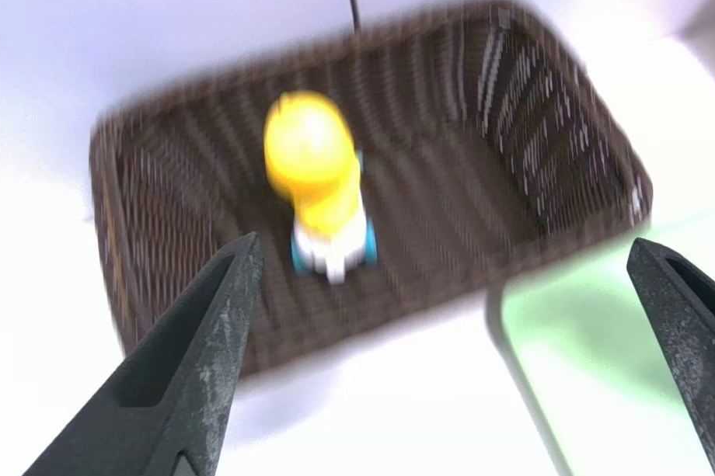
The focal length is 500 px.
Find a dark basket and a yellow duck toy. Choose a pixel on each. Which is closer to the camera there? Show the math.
Dark basket: at (506, 181), depth ≈ 38.6 cm
Yellow duck toy: at (312, 156), depth ≈ 27.1 cm
Compare the depths: 27.1 < 38.6
Answer: yellow duck toy
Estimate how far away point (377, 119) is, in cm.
38.5
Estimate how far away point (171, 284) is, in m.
0.295
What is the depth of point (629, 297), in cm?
34.9
